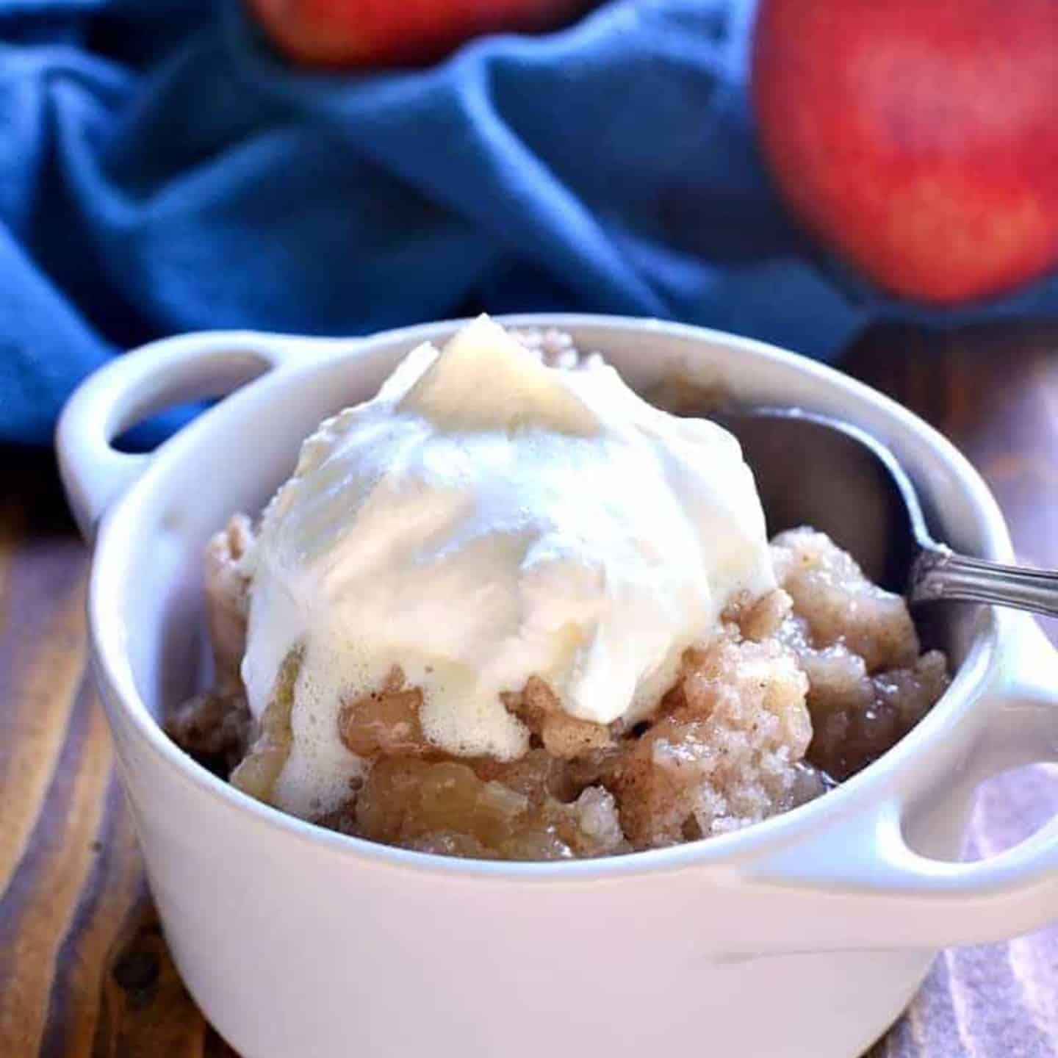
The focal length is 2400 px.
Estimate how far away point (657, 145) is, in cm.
47.6
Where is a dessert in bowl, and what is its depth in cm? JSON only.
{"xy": [538, 624], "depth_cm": 28.4}
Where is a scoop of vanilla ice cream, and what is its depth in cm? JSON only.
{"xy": [492, 555], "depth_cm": 29.0}
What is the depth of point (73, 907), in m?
0.336
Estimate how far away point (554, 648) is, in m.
0.286
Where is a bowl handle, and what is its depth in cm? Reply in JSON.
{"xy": [148, 397], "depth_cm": 36.2}
